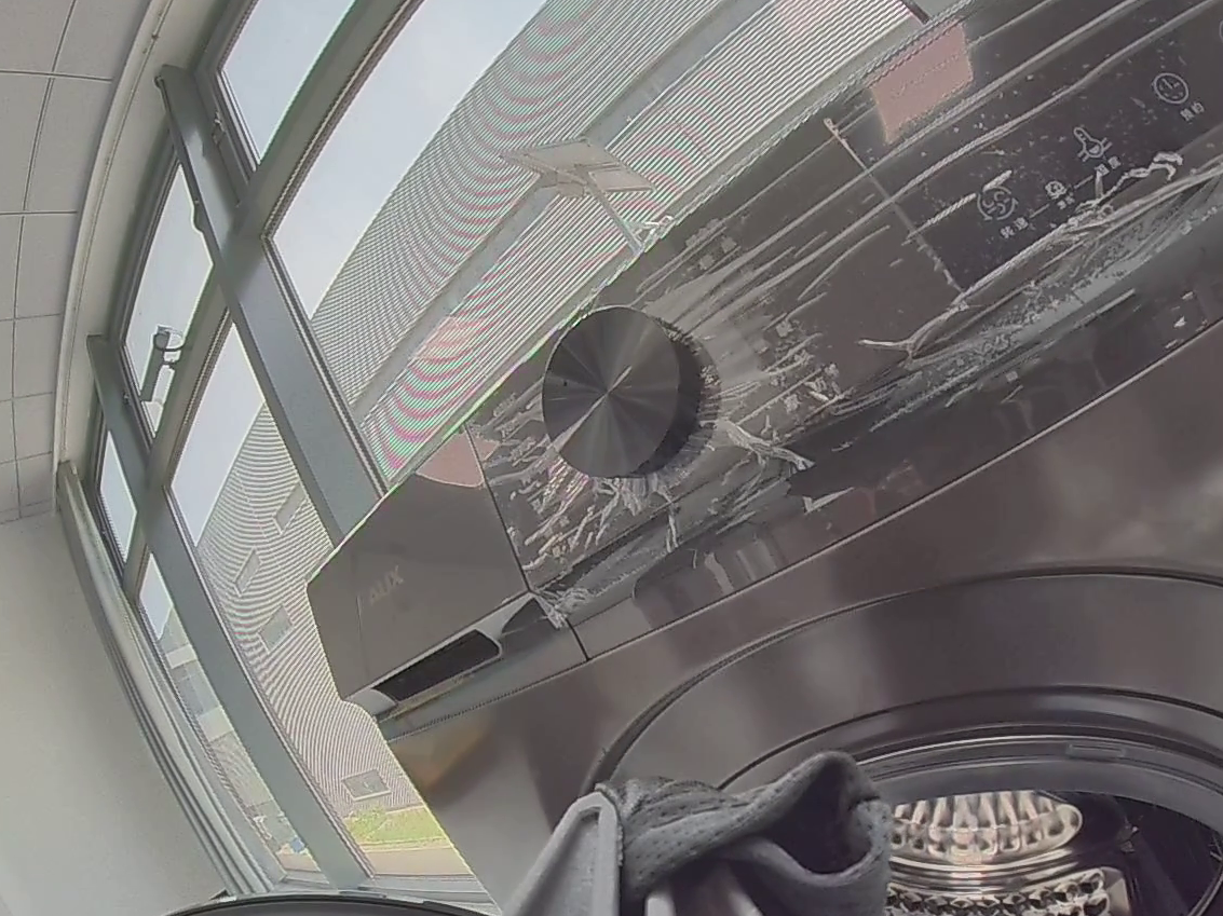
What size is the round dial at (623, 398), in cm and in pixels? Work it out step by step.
Physical size ≈ 5.8 cm
Endpoints: (623, 306), (623, 477)
Size in the image = 477 − 306 = 171 px
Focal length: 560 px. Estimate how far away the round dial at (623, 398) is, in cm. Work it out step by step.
Depth = focal length × physical size ÷ size in the image = 560 × 5.8 ÷ 171 = 19.0 cm
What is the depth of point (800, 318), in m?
0.163
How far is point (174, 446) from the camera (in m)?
1.929
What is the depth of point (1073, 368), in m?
0.129
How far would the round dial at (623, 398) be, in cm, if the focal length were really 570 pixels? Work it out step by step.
Depth = focal length × physical size ÷ size in the image = 570 × 5.8 ÷ 171 = 19.3 cm
